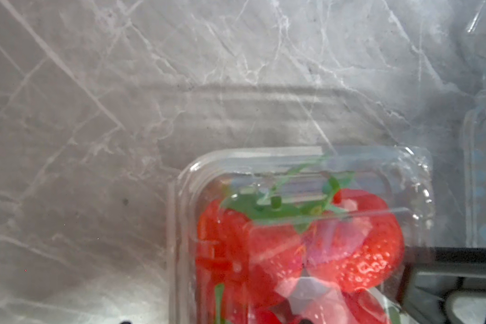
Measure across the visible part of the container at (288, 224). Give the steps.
Physical span ≈ 8.4 cm
Edge pixels: (170, 296), (390, 293)
Apparent span = sqrt((390 - 170)^2 + (296 - 293)^2) = 220 px
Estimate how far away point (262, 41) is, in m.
0.13
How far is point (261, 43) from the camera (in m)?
0.13
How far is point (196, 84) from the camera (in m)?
0.12
